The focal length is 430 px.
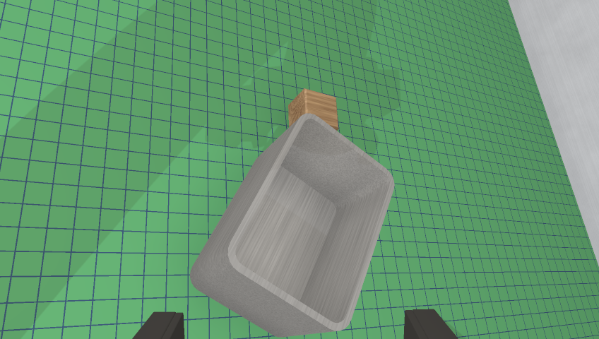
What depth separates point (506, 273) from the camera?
1.538 ft

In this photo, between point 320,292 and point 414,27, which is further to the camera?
point 414,27

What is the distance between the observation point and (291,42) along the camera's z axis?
0.44m

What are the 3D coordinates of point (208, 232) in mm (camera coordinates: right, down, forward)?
(-68, 47, 321)

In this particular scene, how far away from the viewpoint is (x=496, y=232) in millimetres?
486

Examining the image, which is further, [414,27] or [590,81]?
[590,81]

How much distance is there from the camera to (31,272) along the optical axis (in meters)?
0.26

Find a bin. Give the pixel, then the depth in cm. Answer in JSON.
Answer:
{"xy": [298, 233], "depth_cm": 35.5}

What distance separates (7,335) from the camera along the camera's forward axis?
9.49 inches

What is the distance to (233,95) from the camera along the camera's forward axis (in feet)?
1.24

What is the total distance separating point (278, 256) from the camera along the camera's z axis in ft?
1.11

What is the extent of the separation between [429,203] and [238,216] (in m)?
0.25

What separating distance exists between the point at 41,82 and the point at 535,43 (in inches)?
28.53

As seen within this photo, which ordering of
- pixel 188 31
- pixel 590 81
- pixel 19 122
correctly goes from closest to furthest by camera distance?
pixel 19 122, pixel 188 31, pixel 590 81

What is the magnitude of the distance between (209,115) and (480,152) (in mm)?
345

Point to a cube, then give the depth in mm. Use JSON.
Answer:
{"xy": [314, 106], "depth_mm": 374}

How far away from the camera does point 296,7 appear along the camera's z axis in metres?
0.46

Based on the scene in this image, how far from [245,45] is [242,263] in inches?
8.12

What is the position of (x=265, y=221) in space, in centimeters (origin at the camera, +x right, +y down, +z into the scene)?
(-2.7, 4.2, 34.4)
